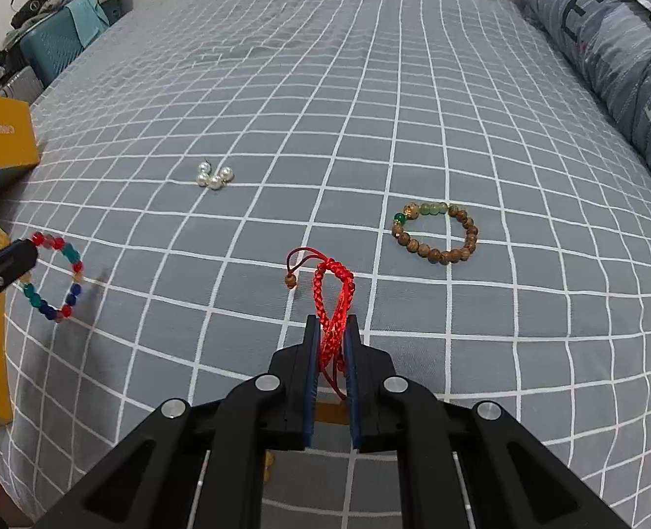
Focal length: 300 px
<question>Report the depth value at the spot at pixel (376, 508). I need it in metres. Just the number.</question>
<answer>0.123</answer>
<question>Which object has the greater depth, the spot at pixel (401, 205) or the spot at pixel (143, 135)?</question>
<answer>spot at pixel (143, 135)</answer>
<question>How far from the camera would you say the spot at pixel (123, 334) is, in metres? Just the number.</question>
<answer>0.174</answer>
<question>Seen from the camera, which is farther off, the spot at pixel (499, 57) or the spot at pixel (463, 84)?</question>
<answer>spot at pixel (499, 57)</answer>
